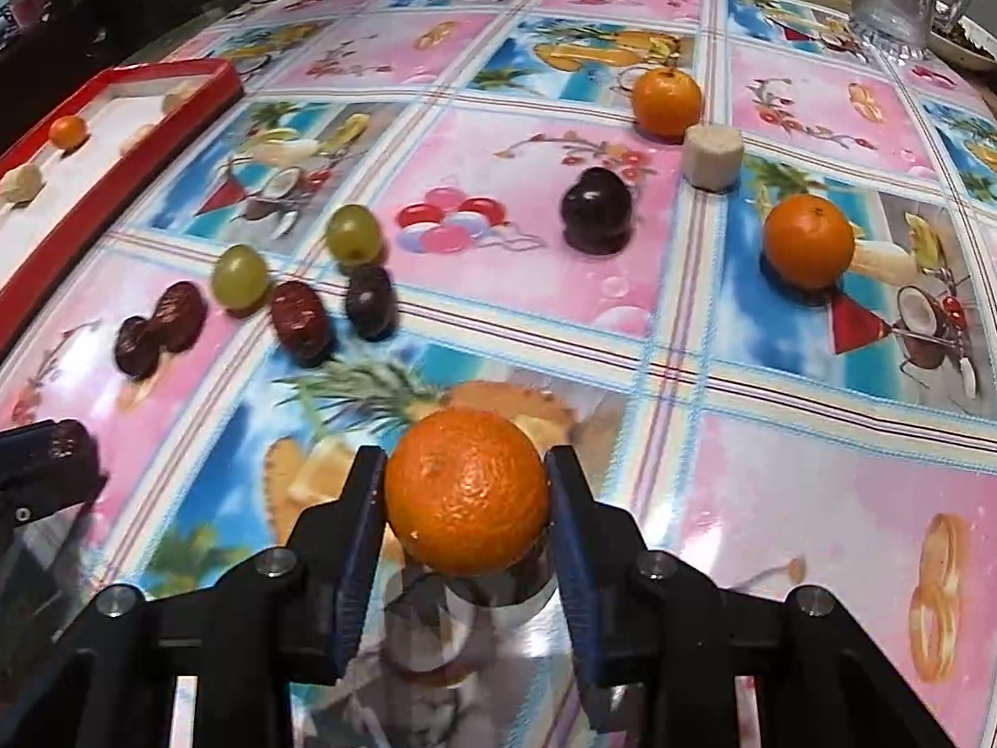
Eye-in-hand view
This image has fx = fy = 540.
1. Consider two statements: the pale chunk is to the right of the orange located at (466, 491), and the pale chunk is to the left of the orange located at (466, 491). Which statement holds, the first claim or the second claim?
The first claim
2. If a second camera were placed far out along the first camera's view direction, facing back at it, which object would it see as more distant, the dark plum or the orange located at (466, 491)?
The orange
3. From the camera's view, would pushing the pale chunk on its right side make it slide toward the orange located at (466, 491)?
Yes
